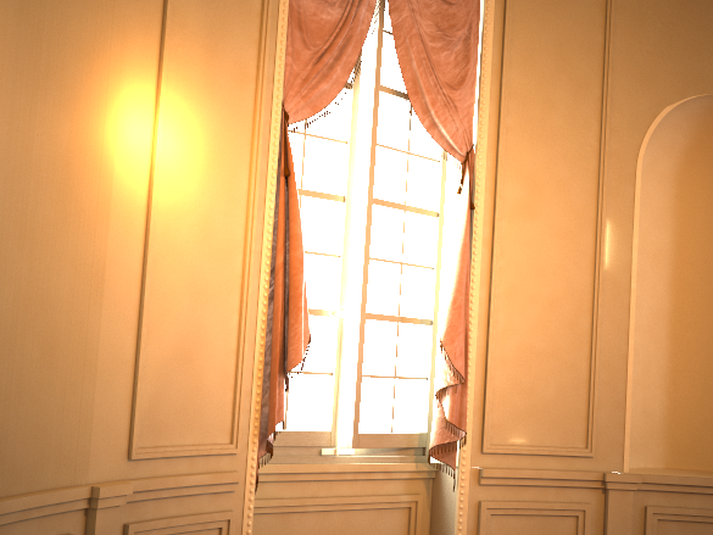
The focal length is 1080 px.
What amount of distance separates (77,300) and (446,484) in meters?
2.69

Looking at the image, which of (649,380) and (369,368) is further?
(649,380)

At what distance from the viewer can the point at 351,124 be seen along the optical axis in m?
5.87

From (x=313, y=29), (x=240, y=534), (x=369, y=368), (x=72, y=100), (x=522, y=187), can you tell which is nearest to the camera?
(x=72, y=100)

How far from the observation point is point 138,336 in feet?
14.9

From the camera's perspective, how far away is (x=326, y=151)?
579 cm

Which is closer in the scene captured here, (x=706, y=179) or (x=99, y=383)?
(x=99, y=383)

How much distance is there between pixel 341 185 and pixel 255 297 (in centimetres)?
98

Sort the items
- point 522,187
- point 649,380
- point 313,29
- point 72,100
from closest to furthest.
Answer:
point 72,100 → point 313,29 → point 522,187 → point 649,380

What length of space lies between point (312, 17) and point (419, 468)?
2.52 metres

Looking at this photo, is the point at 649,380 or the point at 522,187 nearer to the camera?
the point at 522,187

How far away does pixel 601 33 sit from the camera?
20.9ft

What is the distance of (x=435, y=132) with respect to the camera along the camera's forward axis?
598 cm

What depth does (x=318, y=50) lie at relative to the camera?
5443mm

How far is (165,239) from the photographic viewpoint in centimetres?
469

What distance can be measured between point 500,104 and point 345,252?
1.26 metres

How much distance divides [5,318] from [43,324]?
0.79 feet

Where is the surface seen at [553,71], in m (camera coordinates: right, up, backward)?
(1.15, 1.14, -6.29)

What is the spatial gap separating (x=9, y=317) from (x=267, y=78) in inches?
78.2

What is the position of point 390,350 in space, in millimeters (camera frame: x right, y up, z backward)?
(187, -454, -5921)

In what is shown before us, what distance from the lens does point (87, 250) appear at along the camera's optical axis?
4233 millimetres

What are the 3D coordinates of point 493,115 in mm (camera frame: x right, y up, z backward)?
(775, 865, -6133)

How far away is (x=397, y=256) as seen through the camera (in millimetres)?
5975
